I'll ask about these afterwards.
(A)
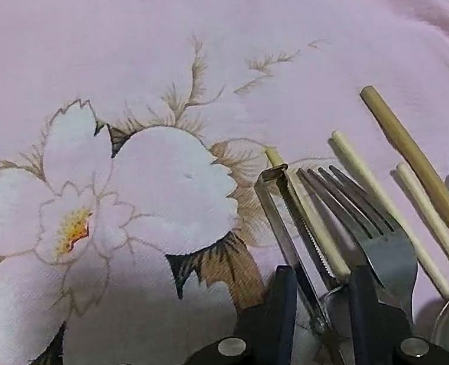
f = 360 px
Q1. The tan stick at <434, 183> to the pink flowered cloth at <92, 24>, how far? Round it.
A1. 18 cm.

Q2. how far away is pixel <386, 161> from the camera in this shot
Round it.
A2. 15 cm.

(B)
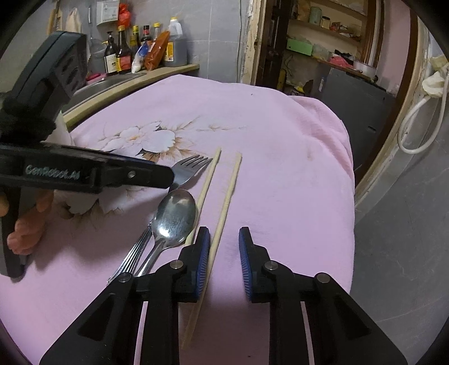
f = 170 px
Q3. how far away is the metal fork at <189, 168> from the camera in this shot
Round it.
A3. 17 cm.

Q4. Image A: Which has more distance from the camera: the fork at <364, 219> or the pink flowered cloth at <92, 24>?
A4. The pink flowered cloth.

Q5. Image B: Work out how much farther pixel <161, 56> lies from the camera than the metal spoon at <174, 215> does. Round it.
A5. 43 cm.

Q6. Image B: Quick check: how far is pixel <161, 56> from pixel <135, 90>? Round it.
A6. 29 cm.

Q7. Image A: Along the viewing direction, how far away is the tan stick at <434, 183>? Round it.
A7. 15 cm.

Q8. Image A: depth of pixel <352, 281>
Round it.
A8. 10 cm.

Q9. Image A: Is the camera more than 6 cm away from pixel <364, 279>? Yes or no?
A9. Yes.

